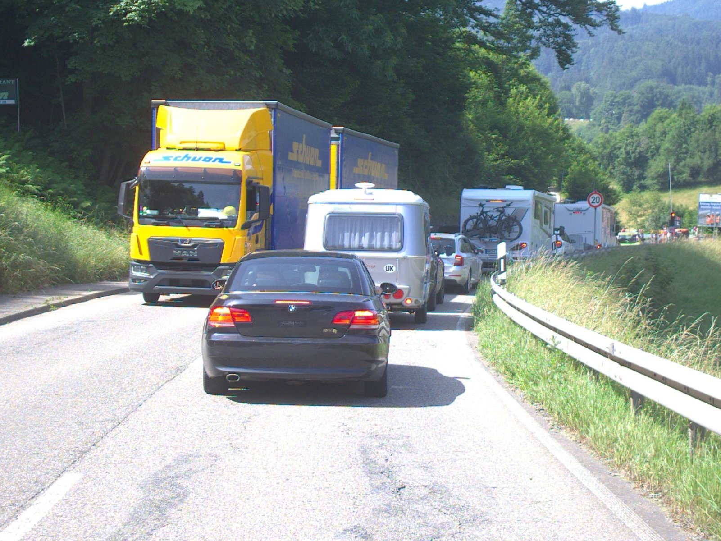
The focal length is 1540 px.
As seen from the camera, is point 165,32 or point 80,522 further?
point 165,32

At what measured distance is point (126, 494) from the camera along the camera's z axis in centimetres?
914

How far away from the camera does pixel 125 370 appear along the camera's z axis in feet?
55.3

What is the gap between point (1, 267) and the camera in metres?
29.4

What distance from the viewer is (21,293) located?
95.7 ft

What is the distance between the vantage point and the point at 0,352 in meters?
18.9

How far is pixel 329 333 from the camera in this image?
44.6ft

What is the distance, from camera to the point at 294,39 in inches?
1873

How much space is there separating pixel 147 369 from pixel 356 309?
3.96m

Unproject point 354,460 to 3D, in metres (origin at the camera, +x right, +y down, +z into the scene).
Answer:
(-0.04, 1.28, 10.52)

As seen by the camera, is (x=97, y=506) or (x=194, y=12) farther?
(x=194, y=12)

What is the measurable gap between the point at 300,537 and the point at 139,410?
5.69 m

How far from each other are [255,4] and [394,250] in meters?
23.3

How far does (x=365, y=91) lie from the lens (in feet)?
184

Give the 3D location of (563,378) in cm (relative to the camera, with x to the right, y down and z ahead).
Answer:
(186, 99, 1418)

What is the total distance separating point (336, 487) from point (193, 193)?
71.8 feet

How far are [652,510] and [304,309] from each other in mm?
5199

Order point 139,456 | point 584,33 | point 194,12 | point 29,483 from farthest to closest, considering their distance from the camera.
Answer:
point 584,33 > point 194,12 > point 139,456 > point 29,483

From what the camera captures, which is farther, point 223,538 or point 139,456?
point 139,456

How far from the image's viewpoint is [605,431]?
1124 cm

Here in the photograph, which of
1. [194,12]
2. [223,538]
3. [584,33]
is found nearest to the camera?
[223,538]

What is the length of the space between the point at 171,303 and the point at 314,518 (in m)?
21.4

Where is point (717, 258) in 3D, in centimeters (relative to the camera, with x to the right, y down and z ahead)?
(1753, -58, 7605)
